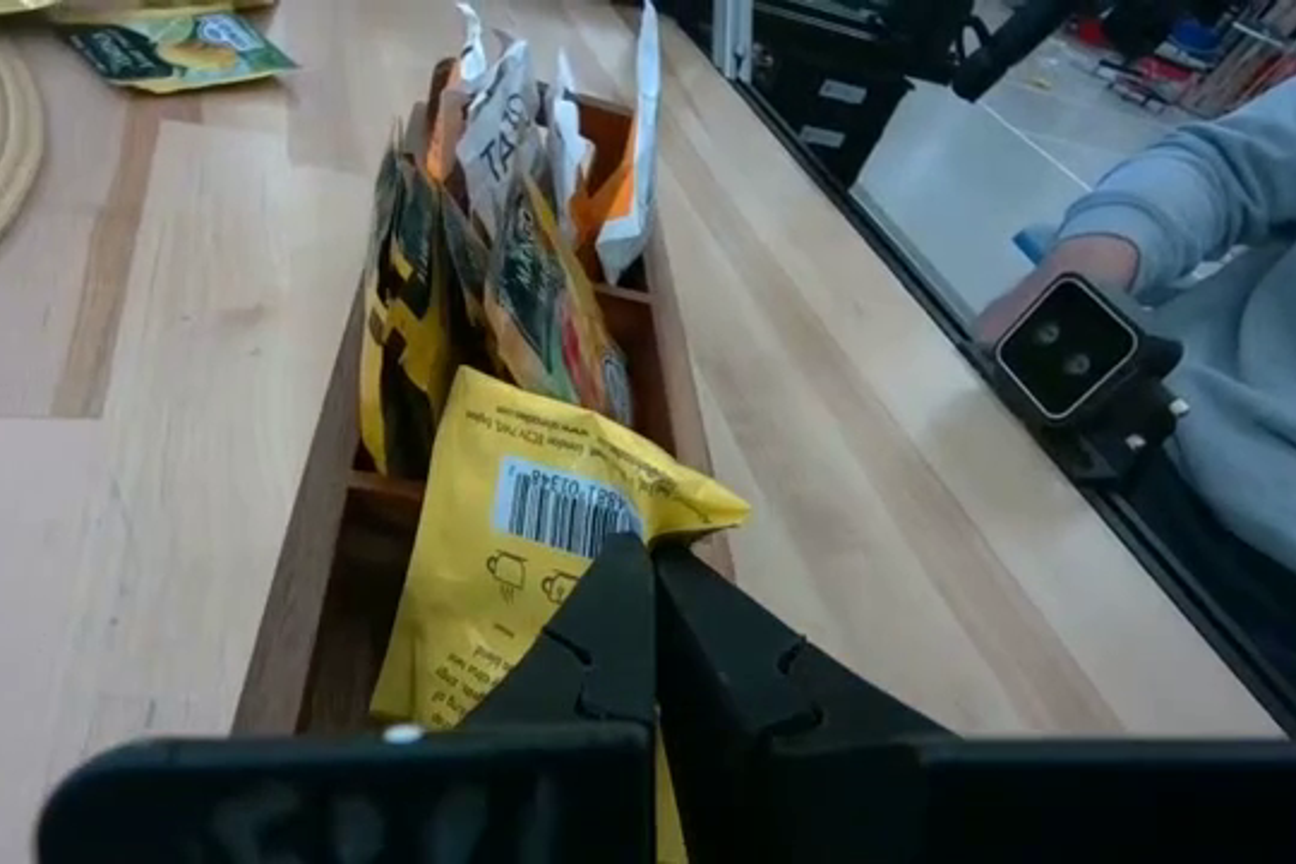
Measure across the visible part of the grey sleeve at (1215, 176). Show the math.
True span: about 11.3 cm
Edges: (1193, 125), (1245, 243)
Span in pixels = sqrt((1245 - 1193)^2 + (243 - 125)^2) = 129 px
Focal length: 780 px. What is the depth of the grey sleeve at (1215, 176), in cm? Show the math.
Distance from the camera = focal length * true span / span in pixels = 780 * 11.3 / 129 = 68.3 cm
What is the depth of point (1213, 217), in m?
0.644
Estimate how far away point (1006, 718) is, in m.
0.204
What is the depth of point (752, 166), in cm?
42.0
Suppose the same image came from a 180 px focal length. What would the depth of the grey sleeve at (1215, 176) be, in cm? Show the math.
Distance from the camera = focal length * true span / span in pixels = 180 * 11.3 / 129 = 15.8 cm
